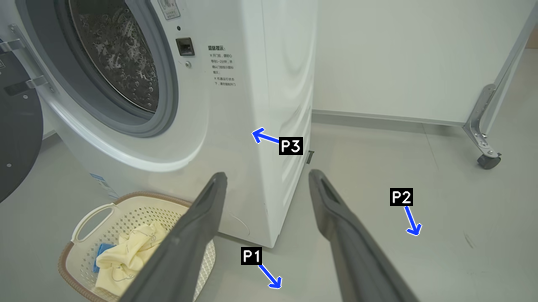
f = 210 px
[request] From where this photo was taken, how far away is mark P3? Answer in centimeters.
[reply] ~29.8cm.
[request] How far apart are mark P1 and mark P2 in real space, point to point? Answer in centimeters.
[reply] ~38.3cm.
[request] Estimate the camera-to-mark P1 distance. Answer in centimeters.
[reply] ~46.4cm.
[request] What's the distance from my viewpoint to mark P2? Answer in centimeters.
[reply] ~53.3cm.
